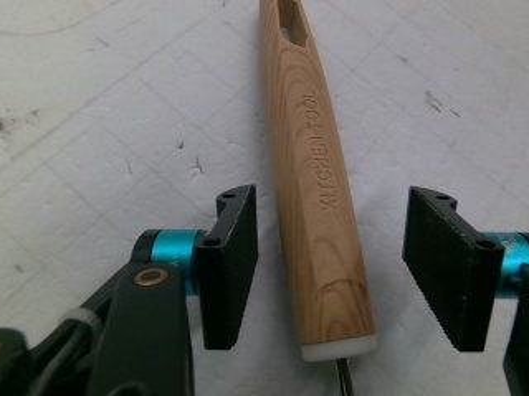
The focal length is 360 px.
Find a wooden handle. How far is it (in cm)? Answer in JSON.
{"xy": [323, 258], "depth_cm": 9.2}
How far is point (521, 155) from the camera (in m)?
0.139
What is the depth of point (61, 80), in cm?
11.4
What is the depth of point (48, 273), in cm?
9.7
